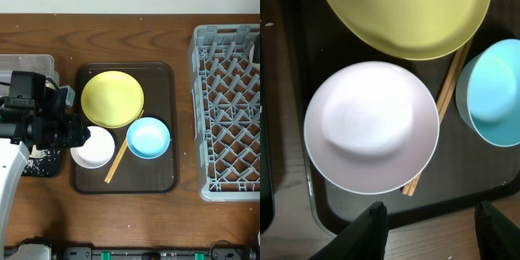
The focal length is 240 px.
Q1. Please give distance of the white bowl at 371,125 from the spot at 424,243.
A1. 6.9 inches.

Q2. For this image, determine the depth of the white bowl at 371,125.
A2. 10.1 inches.

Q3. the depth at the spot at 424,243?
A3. 12.0 inches.

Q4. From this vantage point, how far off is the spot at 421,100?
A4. 9.2 inches.

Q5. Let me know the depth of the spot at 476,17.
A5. 9.8 inches.

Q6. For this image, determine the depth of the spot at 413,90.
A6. 9.2 inches.

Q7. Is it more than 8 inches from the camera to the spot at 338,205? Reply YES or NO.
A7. YES.

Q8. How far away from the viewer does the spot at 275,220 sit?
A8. 10.0 inches.

